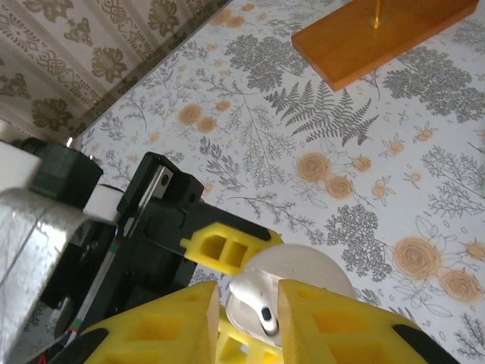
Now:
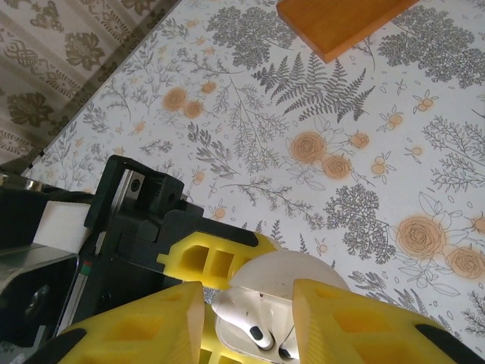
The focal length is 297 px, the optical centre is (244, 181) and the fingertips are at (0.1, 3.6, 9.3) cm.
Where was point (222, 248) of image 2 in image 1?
[238, 239]
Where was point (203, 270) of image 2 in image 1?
[219, 257]
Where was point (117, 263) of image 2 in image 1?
[144, 243]
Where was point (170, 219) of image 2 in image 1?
[195, 209]
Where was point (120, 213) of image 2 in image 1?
[151, 201]
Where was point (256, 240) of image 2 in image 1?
[269, 235]
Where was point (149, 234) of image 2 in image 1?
[175, 220]
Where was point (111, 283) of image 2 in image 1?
[134, 263]
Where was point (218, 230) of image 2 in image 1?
[236, 223]
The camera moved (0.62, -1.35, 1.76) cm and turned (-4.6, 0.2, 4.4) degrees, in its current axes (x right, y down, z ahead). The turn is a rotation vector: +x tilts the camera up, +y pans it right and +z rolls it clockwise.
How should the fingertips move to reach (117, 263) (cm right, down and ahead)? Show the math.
Match in image 1: (144, 243)
Lens distortion: small
Without the rotation = (144, 243) rotated by (4.6, -0.2, -4.4) degrees = (148, 226)
Disparity in y = 226 - 263 = -37 px
Pixels from centre = 226 - 181 = 45 px
Depth = (focal length * move down - pixels from centre * move ahead) / disparity = (297 * (-1.35) - 45 * 1.76) / (-37) = (-400.95 - 79.2) / (-37) = -480.15 / (-37) = 13.0 cm
Right of the camera = (x - centre x) * depth / focal length = (117 - 244) * 13.0 / 297 = -5.6 cm
Down from the camera = (y - centre y) * depth / focal length = (263 - 181) * 13.0 / 297 = 3.6 cm
From the fingertips = (right, down, depth) - fingertips = (-5.6, 3.6, 13.0) - (0.1, 3.6, 9.3) = (-5.7, 0.0, 3.7) cm
Between the fingers? no
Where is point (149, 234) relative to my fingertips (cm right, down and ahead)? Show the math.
Match in image 1: (175, 220)
Lens distortion: small
Without the rotation = (175, 220) rotated by (4.6, -0.2, -4.4) degrees = (177, 201)
Disparity in y = 201 - 234 = -33 px
Pixels from centre = 201 - 181 = 20 px
Depth = (focal length * move down - pixels from centre * move ahead) / disparity = (297 * (-1.35) - 20 * 1.76) / (-33) = (-400.95 - 35.2) / (-33) = -436.15 / (-33) = 13.2 cm
Right of the camera = (x - centre x) * depth / focal length = (149 - 244) * 13.2 / 297 = -4.2 cm
Down from the camera = (y - centre y) * depth / focal length = (234 - 181) * 13.2 / 297 = 2.4 cm
From the fingertips = (right, down, depth) - fingertips = (-4.2, 2.4, 13.2) - (0.1, 3.6, 9.3) = (-4.3, -1.2, 3.9) cm
Between the fingers? no
